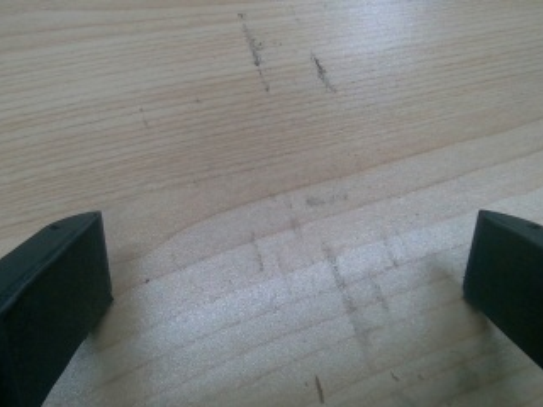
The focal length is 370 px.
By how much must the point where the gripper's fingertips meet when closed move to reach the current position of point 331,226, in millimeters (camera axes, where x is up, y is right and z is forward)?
(1, 14, -8)

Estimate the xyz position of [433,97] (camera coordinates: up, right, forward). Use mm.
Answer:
(37, 56, 130)

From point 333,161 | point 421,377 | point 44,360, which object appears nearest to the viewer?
point 44,360

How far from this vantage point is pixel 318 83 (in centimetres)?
13.0

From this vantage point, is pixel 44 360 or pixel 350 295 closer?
pixel 44 360

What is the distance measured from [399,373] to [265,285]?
38 mm

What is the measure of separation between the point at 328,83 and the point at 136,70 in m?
0.069

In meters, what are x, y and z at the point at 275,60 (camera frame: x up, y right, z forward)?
(0.052, 0.001, 0.135)

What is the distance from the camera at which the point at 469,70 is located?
13.6 cm

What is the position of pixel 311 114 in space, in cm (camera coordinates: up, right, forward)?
(3.0, 1.3, 12.4)

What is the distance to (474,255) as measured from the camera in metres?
0.086

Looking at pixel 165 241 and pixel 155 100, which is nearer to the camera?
pixel 165 241

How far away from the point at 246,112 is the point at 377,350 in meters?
0.081

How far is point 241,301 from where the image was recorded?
0.095 metres

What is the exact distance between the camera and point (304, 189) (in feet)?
0.365

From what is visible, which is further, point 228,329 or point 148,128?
point 148,128

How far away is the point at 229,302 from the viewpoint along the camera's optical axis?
95 mm

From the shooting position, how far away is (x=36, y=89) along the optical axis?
0.406ft

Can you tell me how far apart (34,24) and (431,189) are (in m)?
0.158

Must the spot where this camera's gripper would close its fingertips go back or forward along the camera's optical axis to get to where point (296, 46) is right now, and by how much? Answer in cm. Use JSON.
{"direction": "forward", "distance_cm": 2.4}

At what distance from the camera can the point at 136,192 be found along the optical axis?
10.8 centimetres

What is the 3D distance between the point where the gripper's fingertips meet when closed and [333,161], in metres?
0.026

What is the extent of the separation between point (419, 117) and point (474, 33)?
0.051 meters

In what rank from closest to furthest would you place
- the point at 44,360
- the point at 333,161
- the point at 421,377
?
the point at 44,360 < the point at 421,377 < the point at 333,161

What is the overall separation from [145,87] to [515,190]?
12.4cm

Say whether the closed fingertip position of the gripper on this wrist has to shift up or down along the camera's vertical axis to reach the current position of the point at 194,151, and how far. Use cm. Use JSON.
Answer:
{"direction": "up", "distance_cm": 2.4}

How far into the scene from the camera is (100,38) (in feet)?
0.446
